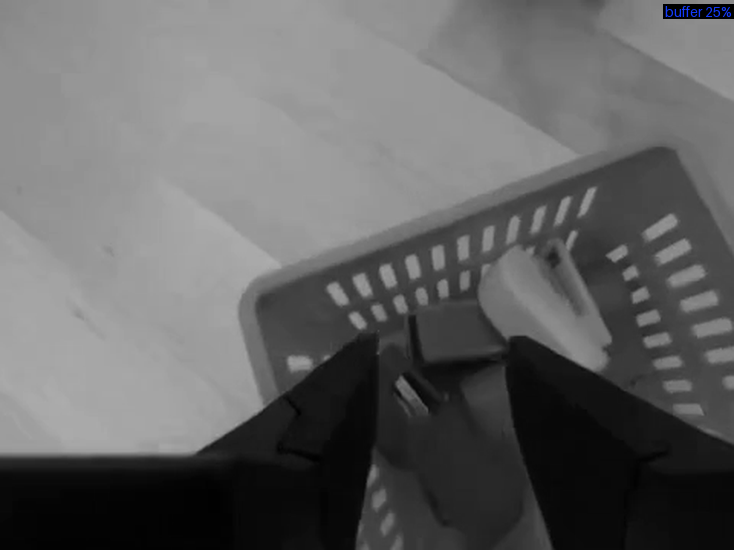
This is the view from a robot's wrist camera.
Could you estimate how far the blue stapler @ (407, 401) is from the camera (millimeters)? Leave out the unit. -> 132
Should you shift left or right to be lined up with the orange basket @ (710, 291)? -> right
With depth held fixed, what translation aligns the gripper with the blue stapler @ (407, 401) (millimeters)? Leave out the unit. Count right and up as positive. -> [-9, -22]
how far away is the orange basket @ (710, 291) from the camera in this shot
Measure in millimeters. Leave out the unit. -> 119
